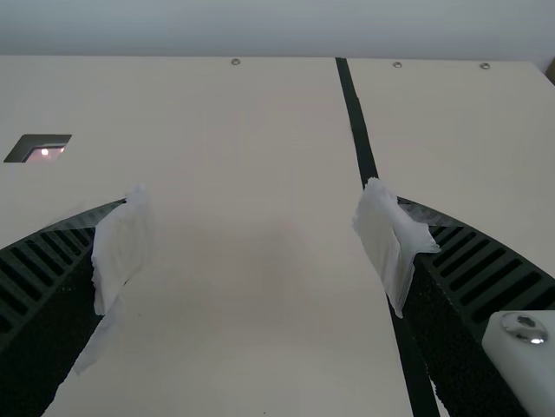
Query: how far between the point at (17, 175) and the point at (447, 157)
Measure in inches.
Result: 19.4 in
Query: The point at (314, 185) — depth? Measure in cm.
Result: 37.1 cm
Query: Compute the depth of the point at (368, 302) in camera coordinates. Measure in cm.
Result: 28.8 cm
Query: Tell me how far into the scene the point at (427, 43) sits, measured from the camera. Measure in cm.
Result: 56.7 cm
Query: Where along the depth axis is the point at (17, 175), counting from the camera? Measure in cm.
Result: 37.6 cm
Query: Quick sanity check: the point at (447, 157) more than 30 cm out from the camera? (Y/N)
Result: Y
